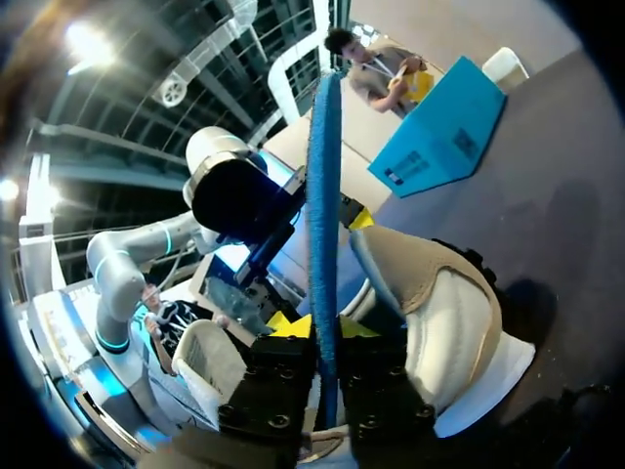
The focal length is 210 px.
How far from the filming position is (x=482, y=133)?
25.5 centimetres

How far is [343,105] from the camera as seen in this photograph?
6.603 feet

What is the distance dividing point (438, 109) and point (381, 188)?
73.41 inches

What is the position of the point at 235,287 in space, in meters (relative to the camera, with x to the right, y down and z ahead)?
(-1.111, 0.580, 2.304)

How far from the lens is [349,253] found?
0.751m

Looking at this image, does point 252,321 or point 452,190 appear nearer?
point 452,190

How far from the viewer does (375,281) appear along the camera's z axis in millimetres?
82

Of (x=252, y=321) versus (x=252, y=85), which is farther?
(x=252, y=85)

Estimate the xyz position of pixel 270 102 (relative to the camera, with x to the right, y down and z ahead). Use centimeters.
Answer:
(-148.0, -368.6, 444.3)

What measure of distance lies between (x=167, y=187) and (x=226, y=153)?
5.413m

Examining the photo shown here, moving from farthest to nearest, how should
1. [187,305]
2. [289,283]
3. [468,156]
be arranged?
[289,283]
[187,305]
[468,156]

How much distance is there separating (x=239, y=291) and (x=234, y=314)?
0.330 meters

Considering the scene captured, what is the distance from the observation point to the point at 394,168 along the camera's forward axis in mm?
467

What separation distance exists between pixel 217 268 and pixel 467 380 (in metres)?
2.639

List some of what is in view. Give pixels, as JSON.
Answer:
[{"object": "blue-edged insole", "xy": [322, 195]}]

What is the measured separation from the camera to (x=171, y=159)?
3.628 m

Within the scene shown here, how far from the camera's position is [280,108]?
14.631ft

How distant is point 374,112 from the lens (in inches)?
79.14
